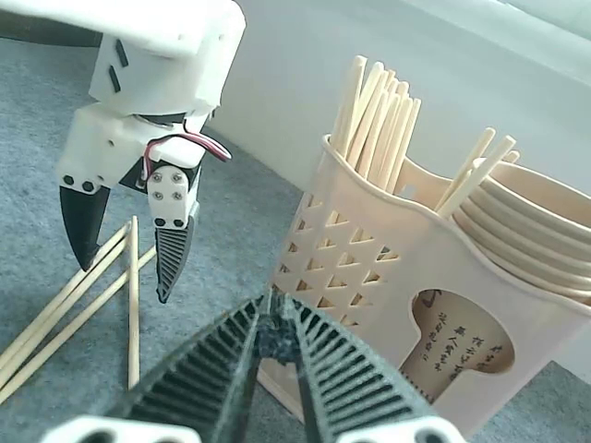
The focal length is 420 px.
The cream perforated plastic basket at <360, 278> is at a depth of 213 millimeters.
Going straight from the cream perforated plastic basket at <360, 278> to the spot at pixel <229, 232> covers 213 millimeters.
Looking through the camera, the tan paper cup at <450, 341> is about 200 millimeters away.
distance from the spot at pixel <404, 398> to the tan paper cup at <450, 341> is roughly 128 millimeters
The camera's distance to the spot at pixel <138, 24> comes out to 173 millimeters.
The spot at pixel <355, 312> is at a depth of 220 millimeters.
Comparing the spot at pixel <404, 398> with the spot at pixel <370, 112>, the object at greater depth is the spot at pixel <370, 112>.
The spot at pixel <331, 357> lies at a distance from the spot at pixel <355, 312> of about 128 millimeters.
